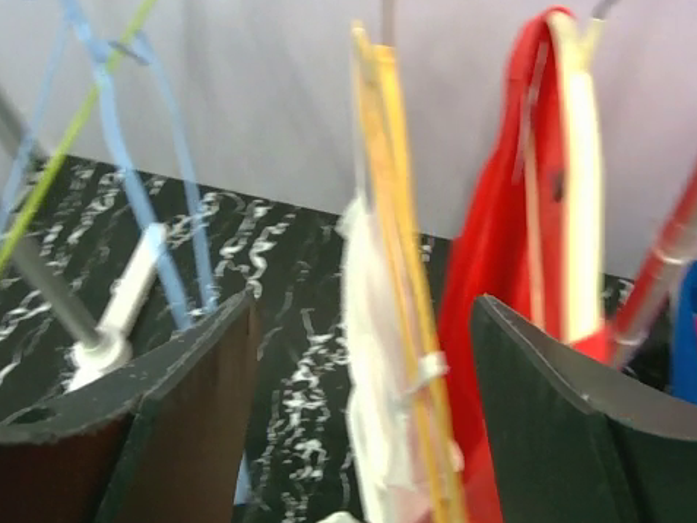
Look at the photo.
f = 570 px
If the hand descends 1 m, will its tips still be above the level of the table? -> Nope
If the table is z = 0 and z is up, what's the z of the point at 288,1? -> 0.326 m
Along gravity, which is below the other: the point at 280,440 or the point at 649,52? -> The point at 280,440
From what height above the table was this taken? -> 0.634 m
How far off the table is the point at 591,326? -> 0.457 m
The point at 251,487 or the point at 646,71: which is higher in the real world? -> The point at 646,71
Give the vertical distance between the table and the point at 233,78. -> 0.215 m
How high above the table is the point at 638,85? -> 0.298 m
